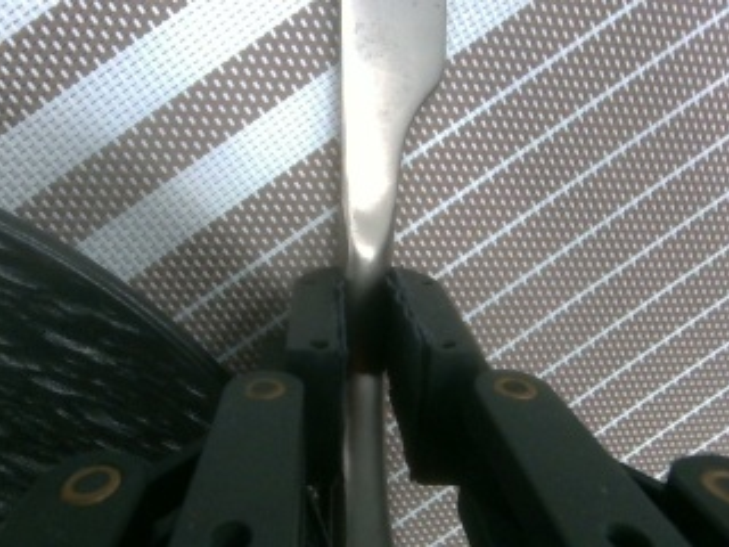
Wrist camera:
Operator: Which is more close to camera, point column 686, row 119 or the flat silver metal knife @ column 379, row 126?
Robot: Pretty sure it's the flat silver metal knife @ column 379, row 126.
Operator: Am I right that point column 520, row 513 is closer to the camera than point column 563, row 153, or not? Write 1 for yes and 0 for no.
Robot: 1
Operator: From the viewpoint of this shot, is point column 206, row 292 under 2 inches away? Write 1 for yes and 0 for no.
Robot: 0
